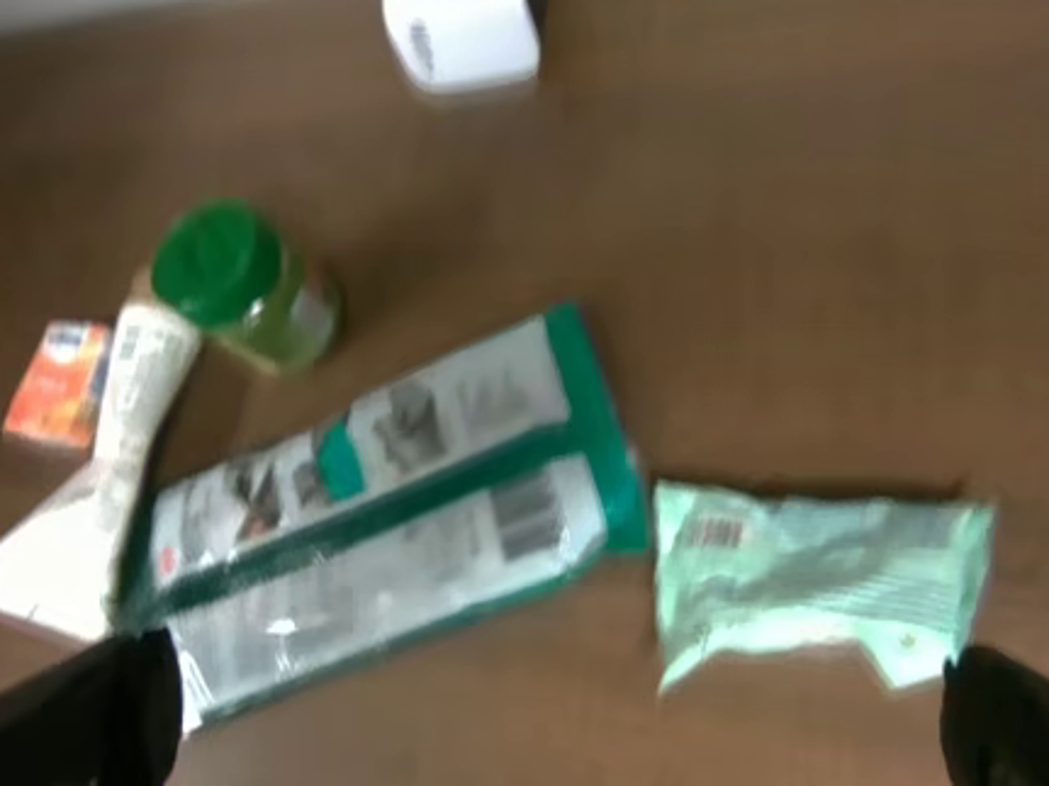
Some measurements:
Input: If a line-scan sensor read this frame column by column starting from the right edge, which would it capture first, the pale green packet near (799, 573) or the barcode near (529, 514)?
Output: the pale green packet
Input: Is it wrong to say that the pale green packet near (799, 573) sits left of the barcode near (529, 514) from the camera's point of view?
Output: yes
